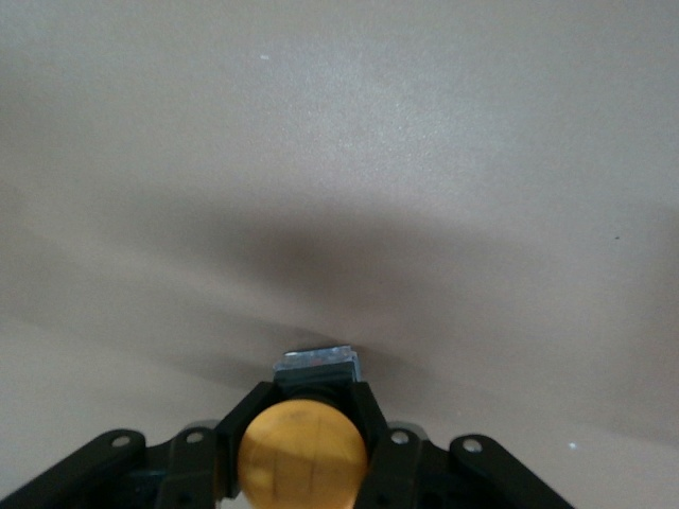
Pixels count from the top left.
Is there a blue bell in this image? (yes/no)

No.

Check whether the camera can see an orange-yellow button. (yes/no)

Yes.

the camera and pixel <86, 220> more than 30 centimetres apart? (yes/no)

No.

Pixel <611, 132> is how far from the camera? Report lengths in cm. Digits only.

17.8

